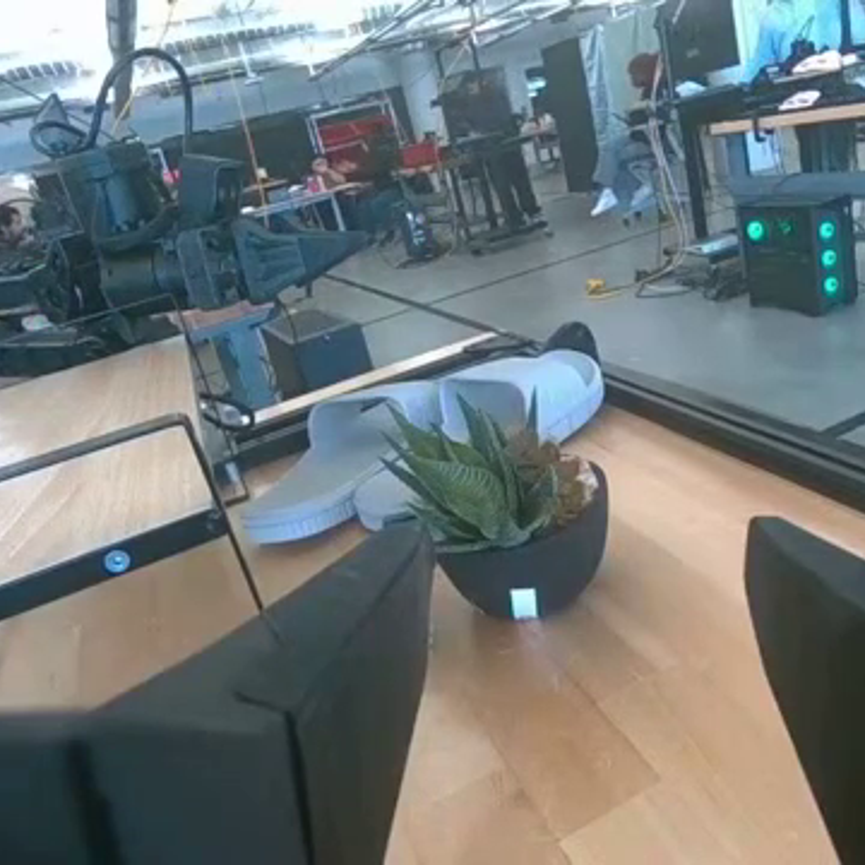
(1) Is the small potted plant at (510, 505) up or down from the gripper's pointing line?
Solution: down
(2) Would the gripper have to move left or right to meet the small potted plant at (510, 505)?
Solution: left
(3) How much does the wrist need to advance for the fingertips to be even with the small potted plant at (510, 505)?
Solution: approx. 24.5 cm
